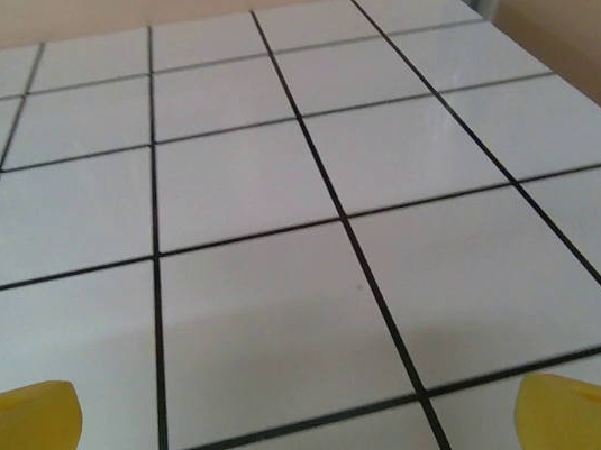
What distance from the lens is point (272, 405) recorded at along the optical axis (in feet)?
0.557

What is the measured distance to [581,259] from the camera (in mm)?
215

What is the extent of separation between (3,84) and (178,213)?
9.36 inches

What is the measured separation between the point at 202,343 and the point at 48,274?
9.4 cm

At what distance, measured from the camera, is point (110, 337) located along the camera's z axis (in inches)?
7.59

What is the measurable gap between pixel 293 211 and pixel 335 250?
0.036m

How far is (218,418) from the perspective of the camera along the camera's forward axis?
16.7cm

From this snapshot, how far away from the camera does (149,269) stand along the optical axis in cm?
21.9

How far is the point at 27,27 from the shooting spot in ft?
1.311

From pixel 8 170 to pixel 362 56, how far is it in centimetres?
27.3

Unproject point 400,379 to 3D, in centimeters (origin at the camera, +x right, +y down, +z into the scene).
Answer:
(4.0, 6.2, 17.6)

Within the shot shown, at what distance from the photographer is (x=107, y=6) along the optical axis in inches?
15.93

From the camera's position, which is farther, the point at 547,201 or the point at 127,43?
the point at 127,43

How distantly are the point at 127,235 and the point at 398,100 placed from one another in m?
0.204

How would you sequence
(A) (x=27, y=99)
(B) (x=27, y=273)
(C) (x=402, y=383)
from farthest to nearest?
1. (A) (x=27, y=99)
2. (B) (x=27, y=273)
3. (C) (x=402, y=383)

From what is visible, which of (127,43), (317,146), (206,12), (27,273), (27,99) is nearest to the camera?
(27,273)

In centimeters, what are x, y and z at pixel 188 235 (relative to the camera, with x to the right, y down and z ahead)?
(-6.0, 0.5, 23.4)

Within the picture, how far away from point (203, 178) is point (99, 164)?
7.3 cm

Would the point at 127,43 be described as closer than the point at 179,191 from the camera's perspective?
No

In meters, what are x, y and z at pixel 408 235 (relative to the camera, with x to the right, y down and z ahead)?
(0.055, 0.005, 0.229)

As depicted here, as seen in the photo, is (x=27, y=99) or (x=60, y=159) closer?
(x=60, y=159)

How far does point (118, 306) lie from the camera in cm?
20.4

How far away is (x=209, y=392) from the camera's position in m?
0.174
